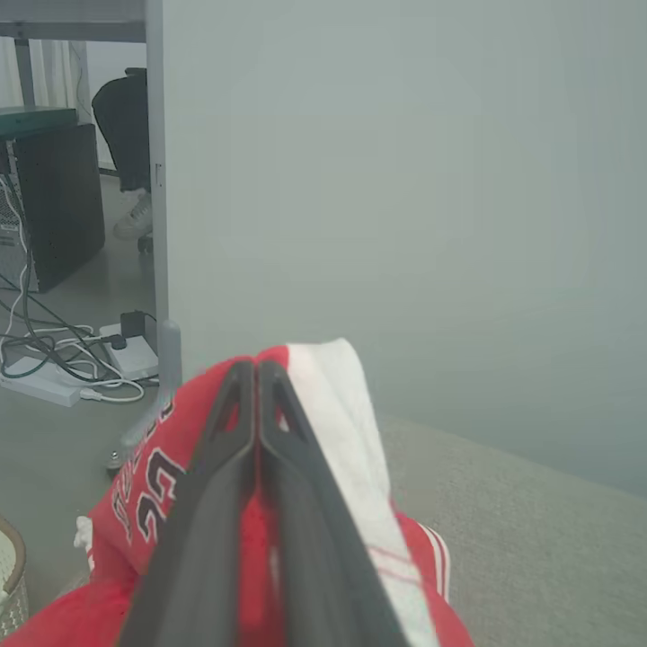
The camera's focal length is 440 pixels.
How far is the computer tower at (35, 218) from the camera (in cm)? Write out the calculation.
Physical span ≈ 46.2 cm
Opposite edges: (23, 135), (46, 290)
Span in pixels = √((46 - 23)² + (290 - 135)²) = 157 px
Distance from the camera = focal length · physical span / span in pixels = 440 · 46.2 / 157 = 129.5 cm
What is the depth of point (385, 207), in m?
0.567
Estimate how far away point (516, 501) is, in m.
0.327
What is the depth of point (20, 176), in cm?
119.9
